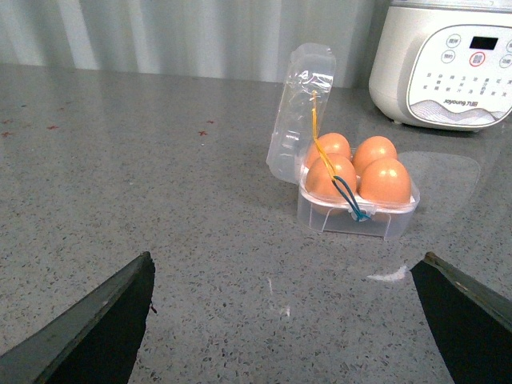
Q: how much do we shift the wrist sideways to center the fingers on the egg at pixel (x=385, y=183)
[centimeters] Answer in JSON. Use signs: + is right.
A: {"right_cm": 9.2}
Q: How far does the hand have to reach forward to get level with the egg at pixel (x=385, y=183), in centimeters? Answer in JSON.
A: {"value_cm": 14.1}
